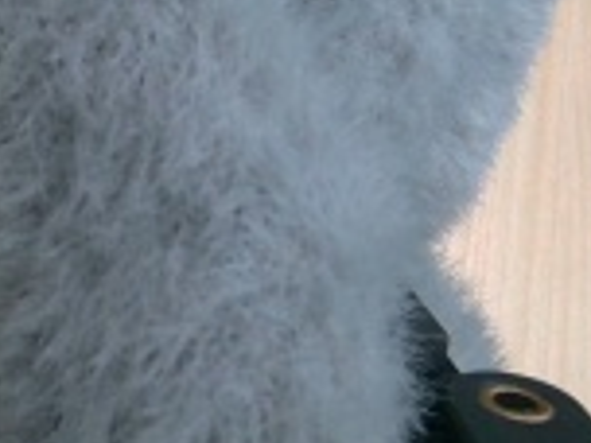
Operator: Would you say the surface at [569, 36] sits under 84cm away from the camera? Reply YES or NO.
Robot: YES
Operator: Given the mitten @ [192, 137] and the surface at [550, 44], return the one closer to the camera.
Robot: The mitten @ [192, 137]
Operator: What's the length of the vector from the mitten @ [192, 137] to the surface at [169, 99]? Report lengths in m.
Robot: 0.004m
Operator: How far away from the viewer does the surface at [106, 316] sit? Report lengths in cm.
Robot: 6.4cm
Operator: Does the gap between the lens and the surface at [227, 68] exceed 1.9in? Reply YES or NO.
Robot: YES
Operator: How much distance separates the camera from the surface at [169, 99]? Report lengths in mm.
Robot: 65mm
